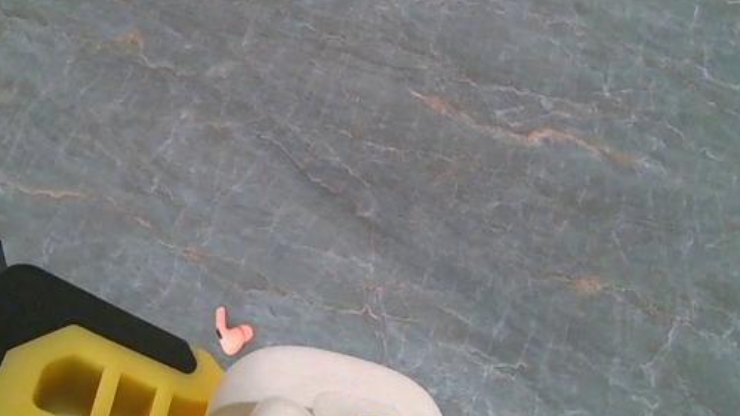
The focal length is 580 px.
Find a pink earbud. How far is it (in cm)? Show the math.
Location: (234, 336)
Edges: (214, 323), (245, 344)
Apparent size = √((245 - 214)² + (344 - 323)²) = 37 px
True size ≈ 2.4 cm
Depth = focal length × true size / apparent size = 580 × 2.4 / 37 = 37.6 cm
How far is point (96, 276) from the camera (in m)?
0.395
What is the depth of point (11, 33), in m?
0.449
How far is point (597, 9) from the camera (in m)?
0.454
